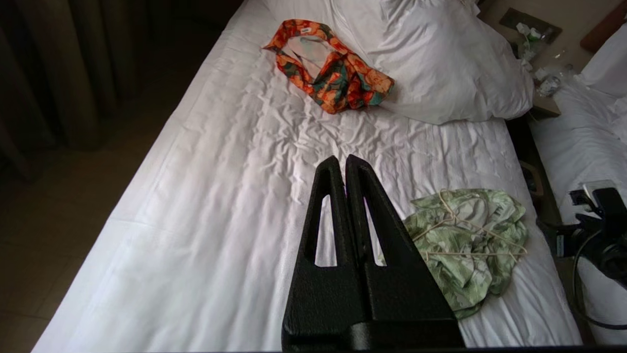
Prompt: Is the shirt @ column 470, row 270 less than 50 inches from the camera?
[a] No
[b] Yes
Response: b

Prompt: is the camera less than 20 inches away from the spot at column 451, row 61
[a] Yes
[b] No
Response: b

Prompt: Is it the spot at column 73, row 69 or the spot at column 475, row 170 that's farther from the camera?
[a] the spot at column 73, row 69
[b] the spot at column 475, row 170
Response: b

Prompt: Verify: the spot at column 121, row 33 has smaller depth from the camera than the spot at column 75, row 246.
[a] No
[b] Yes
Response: a

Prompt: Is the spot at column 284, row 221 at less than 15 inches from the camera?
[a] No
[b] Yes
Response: a

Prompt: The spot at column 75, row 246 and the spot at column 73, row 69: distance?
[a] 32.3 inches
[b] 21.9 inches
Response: b

